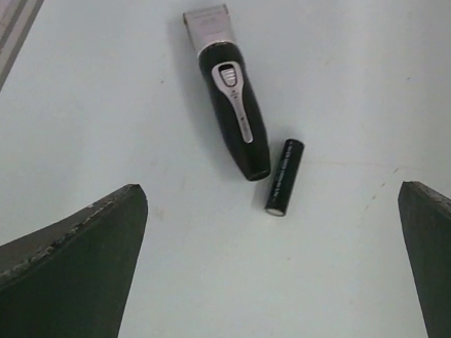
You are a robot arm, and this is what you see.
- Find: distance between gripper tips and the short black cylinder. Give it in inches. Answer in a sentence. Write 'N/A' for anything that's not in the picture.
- The fingertips are 8.6 inches from the short black cylinder.
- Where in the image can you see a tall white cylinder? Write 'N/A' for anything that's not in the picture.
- N/A
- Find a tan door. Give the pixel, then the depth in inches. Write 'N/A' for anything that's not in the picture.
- N/A
